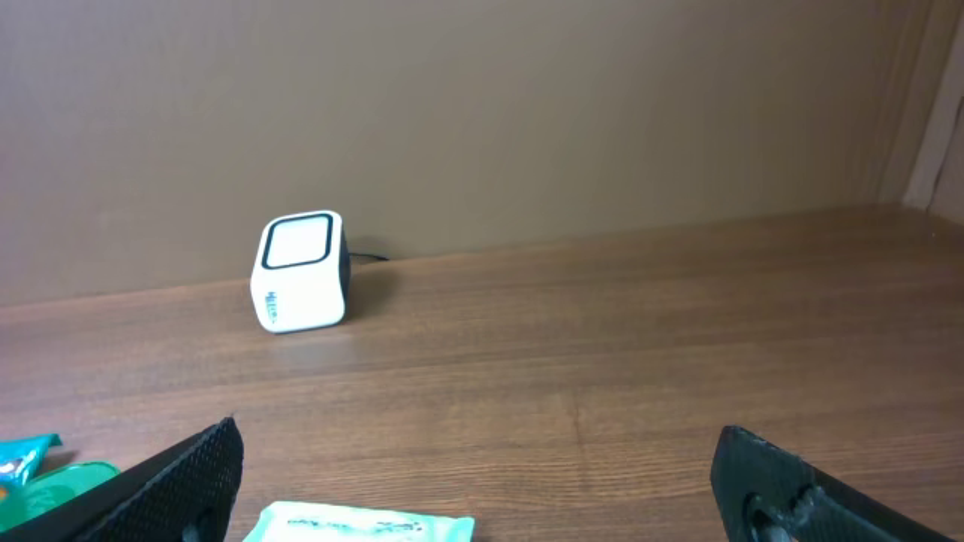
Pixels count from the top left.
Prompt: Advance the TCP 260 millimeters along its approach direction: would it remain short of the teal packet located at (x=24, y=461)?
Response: No.

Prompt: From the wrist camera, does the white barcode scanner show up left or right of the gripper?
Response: Left.

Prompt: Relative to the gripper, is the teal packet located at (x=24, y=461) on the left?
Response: Yes.

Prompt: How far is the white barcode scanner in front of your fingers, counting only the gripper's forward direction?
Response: 380 millimeters.

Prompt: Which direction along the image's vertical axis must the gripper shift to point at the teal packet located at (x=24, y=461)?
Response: Down.

